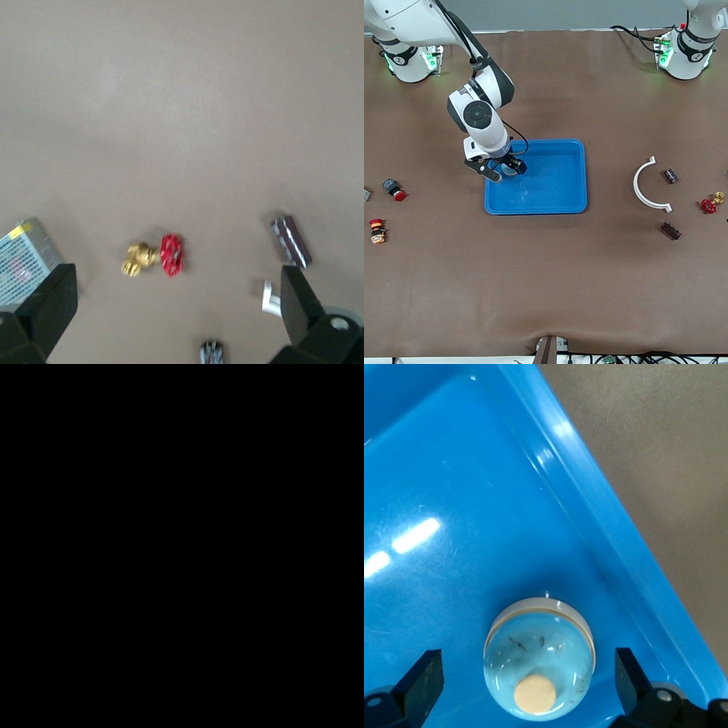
Tell me which way, left or right, the TCP should go for the red valve at column 173, row 253.
(A) left
(B) right
(A)
Along the line the hand is pointing, how far ahead of the fingertips does the red valve at column 173, row 253 lie?
(A) 5.5 inches
(B) 3.1 inches
(C) 9.9 inches
(C)
